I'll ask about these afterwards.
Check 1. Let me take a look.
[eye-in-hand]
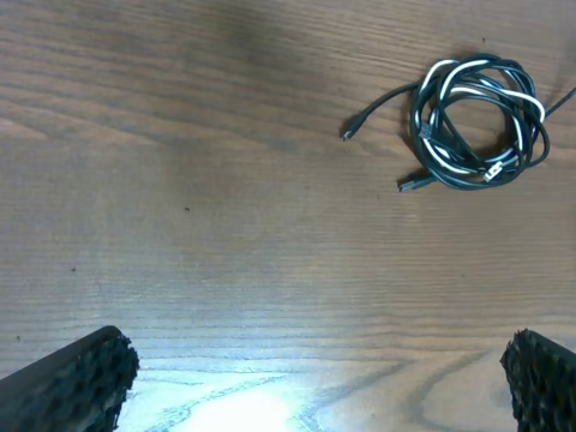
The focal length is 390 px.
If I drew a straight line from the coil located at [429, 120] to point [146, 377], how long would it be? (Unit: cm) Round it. 30
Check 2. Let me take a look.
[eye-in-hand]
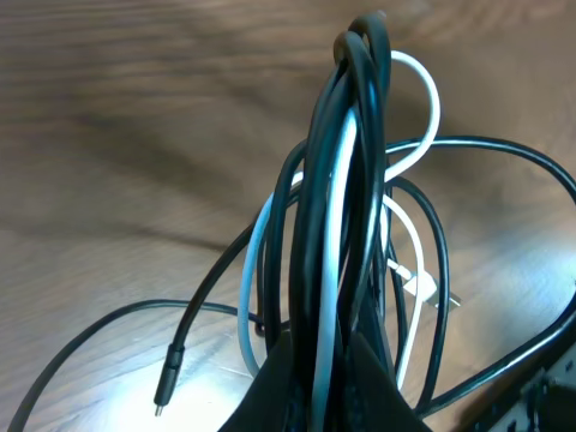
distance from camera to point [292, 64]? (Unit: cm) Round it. 36
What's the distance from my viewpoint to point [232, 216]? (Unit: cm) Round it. 33
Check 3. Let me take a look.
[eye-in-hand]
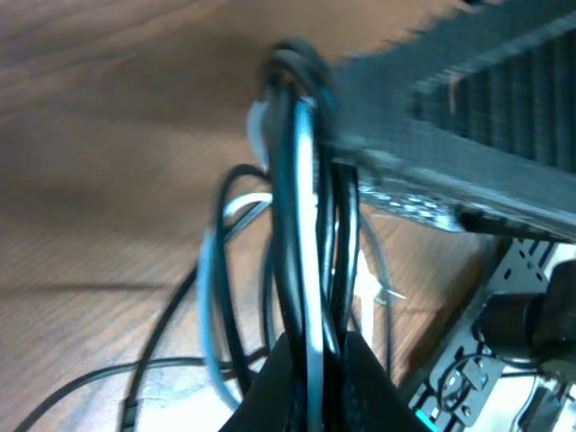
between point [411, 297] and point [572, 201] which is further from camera point [411, 297]
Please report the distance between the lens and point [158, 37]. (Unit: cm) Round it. 35
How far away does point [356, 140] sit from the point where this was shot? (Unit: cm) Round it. 7
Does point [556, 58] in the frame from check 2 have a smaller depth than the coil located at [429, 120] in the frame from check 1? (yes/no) No
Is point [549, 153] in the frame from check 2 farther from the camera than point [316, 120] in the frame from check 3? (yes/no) Yes
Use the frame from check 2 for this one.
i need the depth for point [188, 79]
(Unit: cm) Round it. 33
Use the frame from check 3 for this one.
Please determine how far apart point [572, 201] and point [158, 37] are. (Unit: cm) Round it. 36
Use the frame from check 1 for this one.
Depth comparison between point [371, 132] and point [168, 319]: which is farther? point [371, 132]
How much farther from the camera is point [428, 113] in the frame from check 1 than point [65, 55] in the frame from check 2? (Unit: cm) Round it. 6
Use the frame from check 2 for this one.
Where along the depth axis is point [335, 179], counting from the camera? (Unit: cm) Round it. 7
